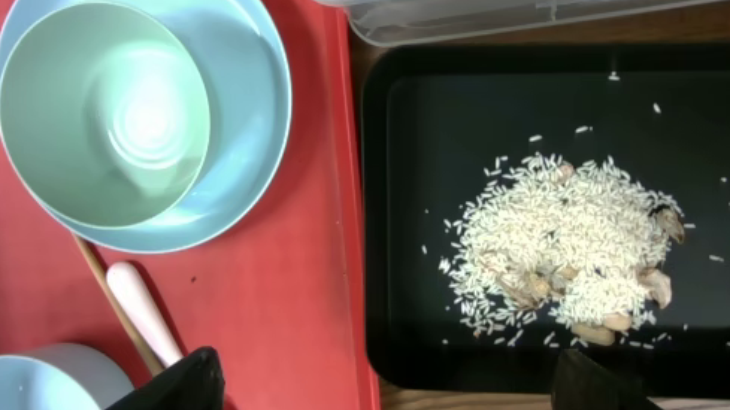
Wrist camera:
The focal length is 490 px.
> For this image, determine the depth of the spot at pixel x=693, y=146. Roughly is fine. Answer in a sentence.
The spot at pixel x=693, y=146 sits 266 mm from the camera.
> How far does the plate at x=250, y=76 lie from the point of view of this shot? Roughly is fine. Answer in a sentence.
From the viewpoint of this photo, the plate at x=250, y=76 is 291 mm away.
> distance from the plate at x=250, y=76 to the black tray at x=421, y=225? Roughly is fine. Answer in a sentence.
Between the plate at x=250, y=76 and the black tray at x=421, y=225, the distance is 136 mm.
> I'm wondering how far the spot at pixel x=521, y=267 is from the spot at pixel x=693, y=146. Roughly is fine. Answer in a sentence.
The 3D distance between the spot at pixel x=693, y=146 and the spot at pixel x=521, y=267 comes to 120 mm.
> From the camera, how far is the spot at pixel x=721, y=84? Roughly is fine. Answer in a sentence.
By my estimate, the spot at pixel x=721, y=84 is 260 mm from the camera.
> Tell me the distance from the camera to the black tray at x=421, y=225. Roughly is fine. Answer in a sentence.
The scene depth at the black tray at x=421, y=225 is 294 mm.
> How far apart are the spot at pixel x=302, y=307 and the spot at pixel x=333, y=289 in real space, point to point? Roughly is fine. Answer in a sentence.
The estimated distance from the spot at pixel x=333, y=289 to the spot at pixel x=302, y=307 is 24 mm.
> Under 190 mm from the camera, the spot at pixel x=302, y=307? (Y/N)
N.
